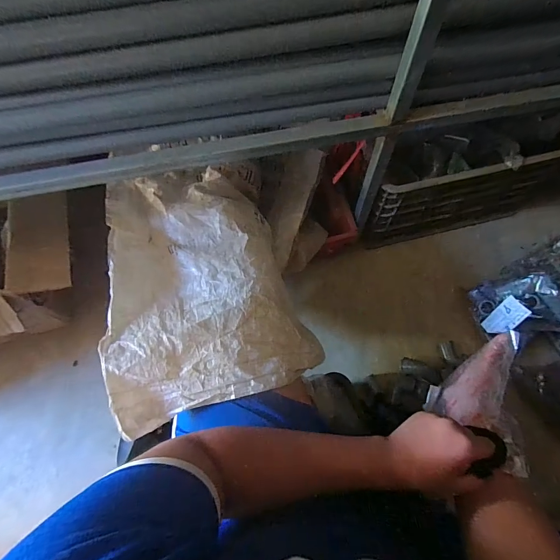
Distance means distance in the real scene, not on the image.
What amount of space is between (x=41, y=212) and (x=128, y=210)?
215mm

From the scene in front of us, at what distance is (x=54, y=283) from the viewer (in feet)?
2.33

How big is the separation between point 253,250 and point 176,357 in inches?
8.58

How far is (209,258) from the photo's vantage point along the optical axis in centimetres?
57.4

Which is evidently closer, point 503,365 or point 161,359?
point 161,359

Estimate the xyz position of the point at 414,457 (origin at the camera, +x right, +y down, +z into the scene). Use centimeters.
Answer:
(15.5, 20.5, 37.9)

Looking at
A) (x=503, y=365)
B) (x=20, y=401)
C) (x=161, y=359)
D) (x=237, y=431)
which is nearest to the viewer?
(x=237, y=431)

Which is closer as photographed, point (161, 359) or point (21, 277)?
point (161, 359)

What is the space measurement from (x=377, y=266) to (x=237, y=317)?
550mm

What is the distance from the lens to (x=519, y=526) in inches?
14.01

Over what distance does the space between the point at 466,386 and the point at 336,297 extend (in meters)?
0.40

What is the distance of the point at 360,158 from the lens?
0.76 meters

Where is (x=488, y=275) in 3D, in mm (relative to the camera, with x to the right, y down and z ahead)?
(560, -13, 881)

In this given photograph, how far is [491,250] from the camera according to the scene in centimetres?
88.9

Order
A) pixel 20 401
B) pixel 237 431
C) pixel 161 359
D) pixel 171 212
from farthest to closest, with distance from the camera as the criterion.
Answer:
pixel 20 401 → pixel 171 212 → pixel 161 359 → pixel 237 431

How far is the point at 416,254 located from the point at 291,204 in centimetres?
38.6

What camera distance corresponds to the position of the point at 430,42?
15.89 inches

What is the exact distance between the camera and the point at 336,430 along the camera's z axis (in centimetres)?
56.3

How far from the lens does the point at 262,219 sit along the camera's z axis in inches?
27.60

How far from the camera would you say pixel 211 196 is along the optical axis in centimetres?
65.4

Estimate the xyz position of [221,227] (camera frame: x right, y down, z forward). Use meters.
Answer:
(-0.106, -0.096, 0.618)

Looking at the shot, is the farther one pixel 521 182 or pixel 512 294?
pixel 521 182

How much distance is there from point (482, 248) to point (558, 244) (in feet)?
0.90
